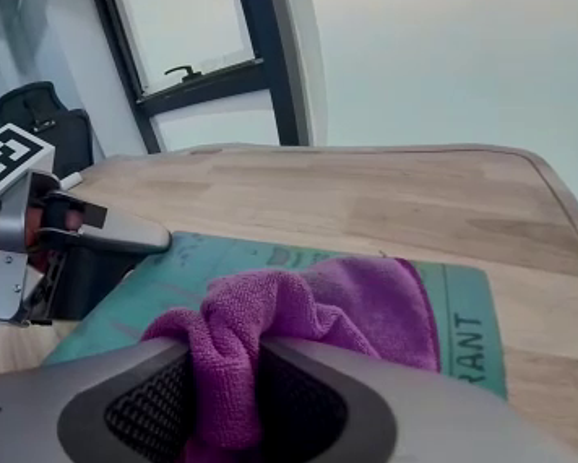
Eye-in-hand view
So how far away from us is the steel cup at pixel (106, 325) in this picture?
can't see any steel cup
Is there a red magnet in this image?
no
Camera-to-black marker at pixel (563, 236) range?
not in frame
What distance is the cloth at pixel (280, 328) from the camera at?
10.2 centimeters
